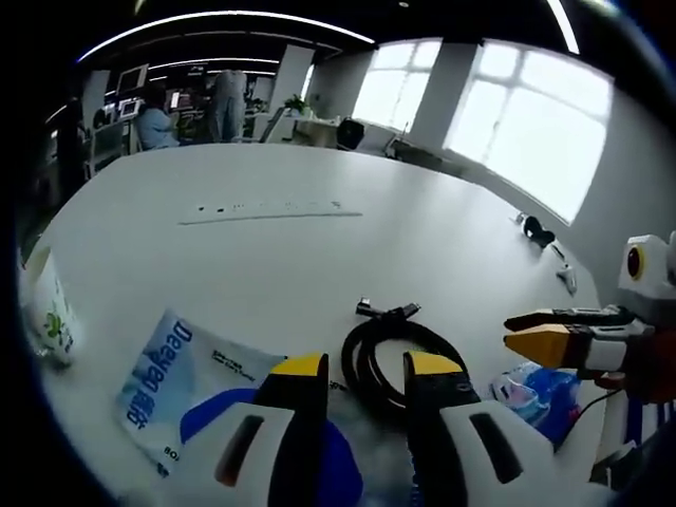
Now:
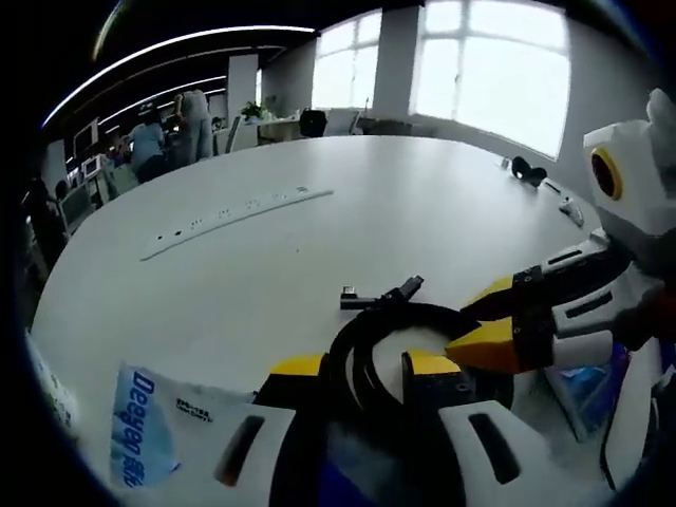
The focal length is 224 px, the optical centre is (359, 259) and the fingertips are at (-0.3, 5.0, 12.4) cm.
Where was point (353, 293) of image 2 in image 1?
[368, 303]
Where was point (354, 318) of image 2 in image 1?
[364, 322]
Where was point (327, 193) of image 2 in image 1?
[358, 215]
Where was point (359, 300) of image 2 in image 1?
[371, 310]
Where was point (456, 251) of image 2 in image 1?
[454, 291]
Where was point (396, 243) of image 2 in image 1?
[406, 272]
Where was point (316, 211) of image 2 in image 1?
[344, 226]
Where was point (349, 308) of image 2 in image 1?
[362, 314]
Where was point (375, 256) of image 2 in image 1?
[387, 278]
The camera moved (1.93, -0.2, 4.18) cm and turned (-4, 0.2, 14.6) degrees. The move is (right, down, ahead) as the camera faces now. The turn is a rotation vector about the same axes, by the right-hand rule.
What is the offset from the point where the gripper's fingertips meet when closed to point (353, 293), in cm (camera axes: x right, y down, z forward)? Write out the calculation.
Match in image 1: (368, 303)
Lens distortion: small
With the camera's turn undone = (368, 303) rotated by (4, -0.2, -14.6) degrees = (376, 284)
Parallax in x = 376 - 353 = 23 px
Pixels from centre = 376 - 359 = 17 px
Depth = (focal length * move right - pixels from centre * move ahead) / parallax = (224 * 1.93 - 17 * 4.18) / 23 = (432.32 - 71.06) / 23 = 361.26 / 23 = 15.7 cm
Right of the camera = (x - centre x) * depth / focal length = (353 - 359) * 15.7 / 224 = -0.4 cm
Down from the camera = (y - centre y) * depth / focal length = (293 - 259) * 15.7 / 224 = 2.4 cm
From the fingertips = (right, down, depth) - fingertips = (-0.4, 2.4, 15.7) - (-0.3, 5.0, 12.4) = (-0.1, -2.6, 3.3) cm
Between the fingers? no
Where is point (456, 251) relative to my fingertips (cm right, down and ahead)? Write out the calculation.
Match in image 1: (454, 291)
Lens distortion: small
With the camera's turn undone = (454, 291) rotated by (4, -0.2, -14.6) degrees = (456, 251)
Parallax in x = 456 - 456 = 0 px, too small to triangulate
Estimated depth ~ 22.4 cm
Right of the camera ~ 10.4 cm
Down from the camera ~ -0.9 cm
From the fingertips = (right, down, depth) - fingertips = (10.4, -0.9, 22.4) - (-0.3, 5.0, 12.4) = (10.7, -5.9, 10.0) cm
Between the fingers? no
